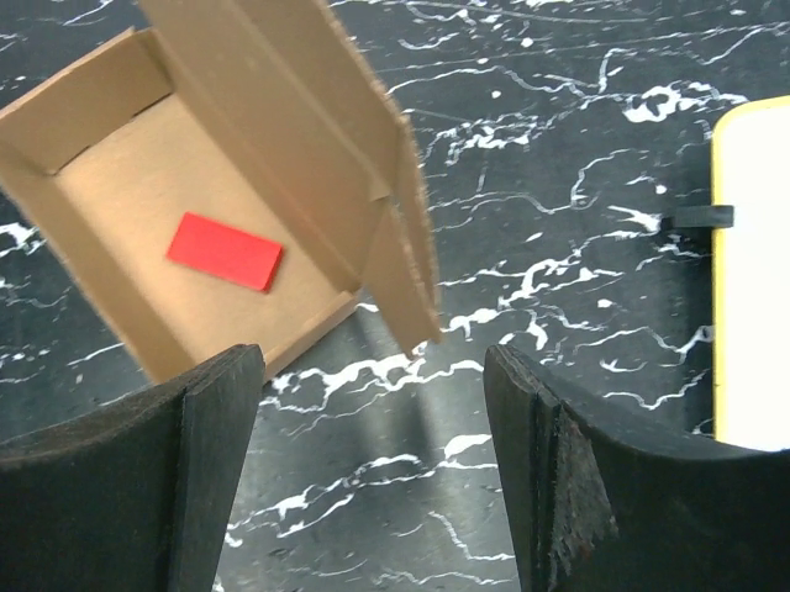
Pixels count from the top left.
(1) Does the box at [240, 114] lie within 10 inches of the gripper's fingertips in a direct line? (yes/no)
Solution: yes
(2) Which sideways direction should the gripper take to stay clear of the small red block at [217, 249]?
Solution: right
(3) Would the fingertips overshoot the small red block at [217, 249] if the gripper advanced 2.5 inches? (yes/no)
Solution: no
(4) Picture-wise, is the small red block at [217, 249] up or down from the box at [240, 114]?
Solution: down
